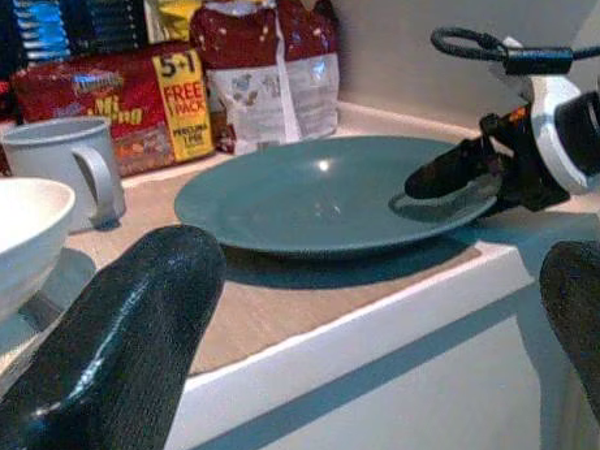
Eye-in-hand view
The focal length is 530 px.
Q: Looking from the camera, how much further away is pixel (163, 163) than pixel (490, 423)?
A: About 13.9cm further away.
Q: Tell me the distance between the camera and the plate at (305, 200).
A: Depth: 43.3cm.
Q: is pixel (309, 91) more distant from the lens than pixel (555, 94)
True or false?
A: true
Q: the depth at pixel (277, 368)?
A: Looks like 27.9cm.
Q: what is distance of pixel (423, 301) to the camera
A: Close to 32.1cm.
